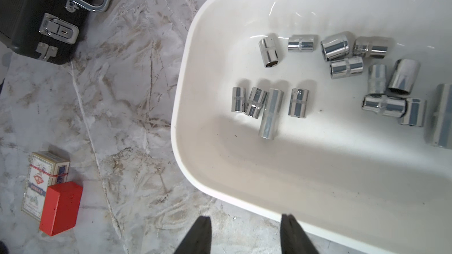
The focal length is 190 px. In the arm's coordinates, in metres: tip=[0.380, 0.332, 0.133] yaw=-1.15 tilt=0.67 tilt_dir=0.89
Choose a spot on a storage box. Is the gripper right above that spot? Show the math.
Storage box: at (183, 111)
Spot straight below the gripper: (280, 186)
Gap right in the picture ≈ -0.080 m
Gap up in the picture ≈ 0.063 m
Picture right, in the arm's axes = (cos(yaw), sin(yaw)) = (cos(-1.15), sin(-1.15)) = (0.408, -0.913)
Picture up, in the arm's axes = (-sin(yaw), cos(yaw)) = (0.913, 0.408)
Move = gap right * picture right + gap up * picture up = -0.080 * (0.408, -0.913) + 0.063 * (0.913, 0.408) = (0.025, 0.099) m
Goal = tip + move = (0.380, 0.332) + (0.025, 0.099) = (0.405, 0.431) m
Length of the move = sqrt(0.025^2 + 0.099^2) = 0.102 m
Lined up (within 0.02 m)? 0.102 >= 0.02, so no
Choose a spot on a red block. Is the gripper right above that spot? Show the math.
Red block: at (61, 207)
Spot straight below the gripper: (280, 186)
Gap right in the picture ≈ -0.306 m
Gap up in the picture ≈ -0.052 m
Picture right, in the arm's axes = (cos(yaw), sin(yaw)) = (cos(-1.15), sin(-1.15)) = (0.408, -0.913)
Picture up, in the arm's axes = (-sin(yaw), cos(yaw)) = (0.913, 0.408)
Move = gap right * picture right + gap up * picture up = -0.306 * (0.408, -0.913) + (-0.052) * (0.913, 0.408) = (-0.172, 0.258) m
Goal = tip + move = (0.380, 0.332) + (-0.172, 0.258) = (0.208, 0.590) m
Length of the move = sqrt((-0.172)^2 + 0.258^2) = 0.310 m
Lined up (within 0.02 m)? 0.310 >= 0.02, so no
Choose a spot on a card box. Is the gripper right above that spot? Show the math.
Card box: at (45, 179)
Spot straight below the gripper: (280, 186)
Gap right in the picture ≈ -0.353 m
Gap up in the picture ≈ -0.020 m, ignoring height (the point only appears above the landing spot because of the viewpoint)
Picture right, in the arm's axes = (cos(yaw), sin(yaw)) = (cos(-1.15), sin(-1.15)) = (0.408, -0.913)
Picture up, in the arm's axes = (-sin(yaw), cos(yaw)) = (0.913, 0.408)
Move = gap right * picture right + gap up * picture up = -0.353 * (0.408, -0.913) + (-0.020) * (0.913, 0.408) = (-0.162, 0.314) m
Goal = tip + move = (0.380, 0.332) + (-0.162, 0.314) = (0.218, 0.646) m
Length of the move = sqrt((-0.162)^2 + 0.314^2) = 0.353 m
Lined up (within 0.02 m)? 0.353 >= 0.02, so no
